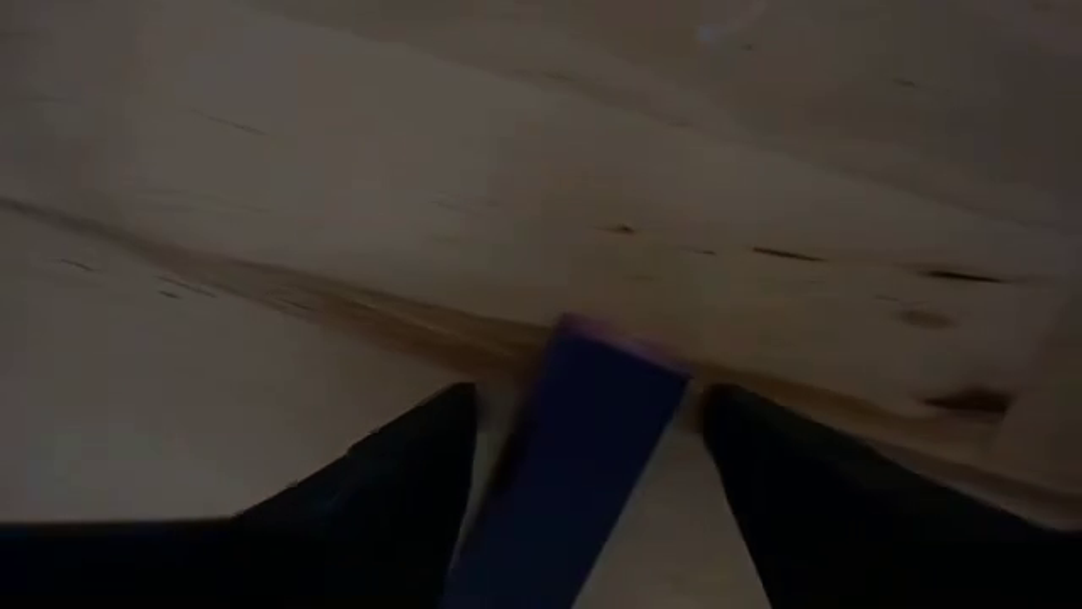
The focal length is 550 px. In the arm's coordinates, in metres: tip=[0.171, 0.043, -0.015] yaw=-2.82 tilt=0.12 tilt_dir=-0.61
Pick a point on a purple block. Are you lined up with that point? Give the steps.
Purple block: pixel (582, 449)
Where the gripper would land: (598, 400)
Gap right in the picture ≈ -0.003 m
Gap up in the picture ≈ -0.002 m
Picture right, in the arm's axes = (cos(yaw), sin(yaw)) = (cos(-2.82), sin(-2.82)) = (-0.949, -0.316)
Picture up, in the arm's axes = (-sin(yaw), cos(yaw)) = (0.316, -0.949)
Move = gap right * picture right + gap up * picture up = -0.003 * (-0.949, -0.316) + (-0.002) * (0.316, -0.949) = (0.002, 0.003) m
New position = tip + move = (0.171, 0.043) + (0.002, 0.003) = (0.173, 0.046) m
Length of the move = sqrt(0.002^2 + 0.003^2) = 0.004 m
Lined up (within 0.02 m)? 0.004 < 0.02, so yes
